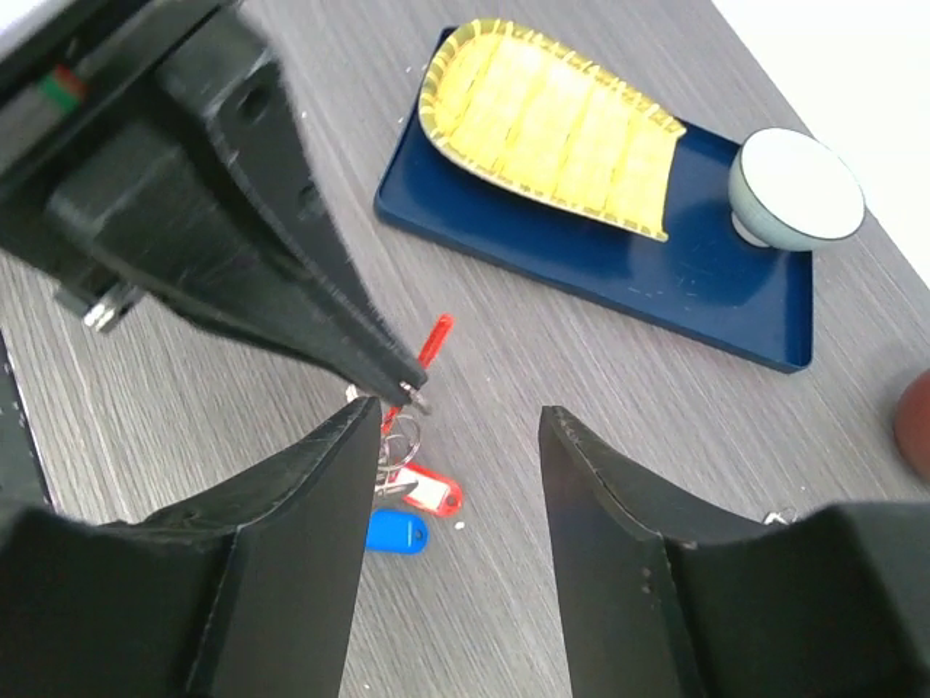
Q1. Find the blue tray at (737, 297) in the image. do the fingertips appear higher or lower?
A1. Lower.

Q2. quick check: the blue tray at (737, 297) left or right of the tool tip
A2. Right.

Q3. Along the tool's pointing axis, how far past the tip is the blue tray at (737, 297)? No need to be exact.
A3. 0.25 m.

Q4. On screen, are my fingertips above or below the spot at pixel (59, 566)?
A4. Above.

